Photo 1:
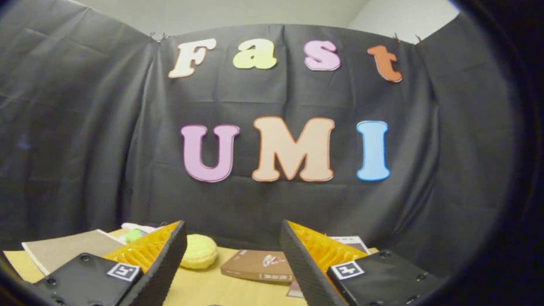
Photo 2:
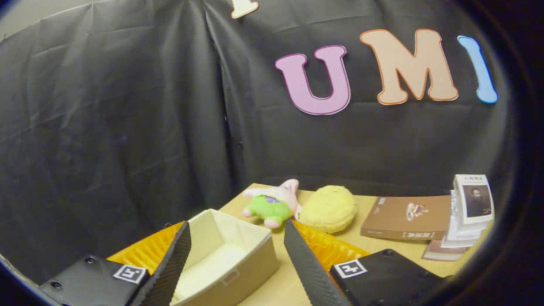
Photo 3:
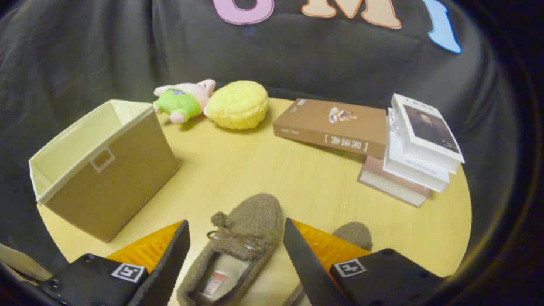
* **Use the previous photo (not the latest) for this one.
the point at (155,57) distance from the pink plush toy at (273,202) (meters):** 0.894
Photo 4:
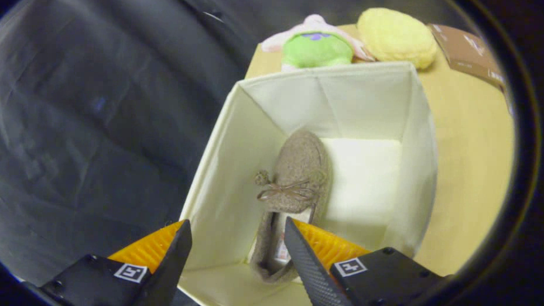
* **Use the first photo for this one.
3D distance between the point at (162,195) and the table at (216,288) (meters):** 0.642
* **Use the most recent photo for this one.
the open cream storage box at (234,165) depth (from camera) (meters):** 0.206
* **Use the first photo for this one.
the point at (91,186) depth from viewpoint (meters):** 0.620
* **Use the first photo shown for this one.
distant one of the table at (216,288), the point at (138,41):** point at (138,41)
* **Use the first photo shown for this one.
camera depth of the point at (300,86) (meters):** 0.855
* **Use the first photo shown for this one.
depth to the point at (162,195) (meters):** 0.845
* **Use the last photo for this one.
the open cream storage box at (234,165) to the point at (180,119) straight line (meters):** 0.450
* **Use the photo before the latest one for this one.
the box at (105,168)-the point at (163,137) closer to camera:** box at (105,168)
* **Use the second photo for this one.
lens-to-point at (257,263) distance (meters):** 0.307
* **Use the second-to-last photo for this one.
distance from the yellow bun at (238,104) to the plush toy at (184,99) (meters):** 0.169
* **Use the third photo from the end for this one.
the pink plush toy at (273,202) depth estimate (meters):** 0.552
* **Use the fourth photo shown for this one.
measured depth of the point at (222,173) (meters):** 0.192
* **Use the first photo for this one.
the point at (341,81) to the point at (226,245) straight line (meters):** 1.051
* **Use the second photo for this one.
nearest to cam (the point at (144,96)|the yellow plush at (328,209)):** yellow plush at (328,209)
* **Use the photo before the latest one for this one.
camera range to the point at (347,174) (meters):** 0.364
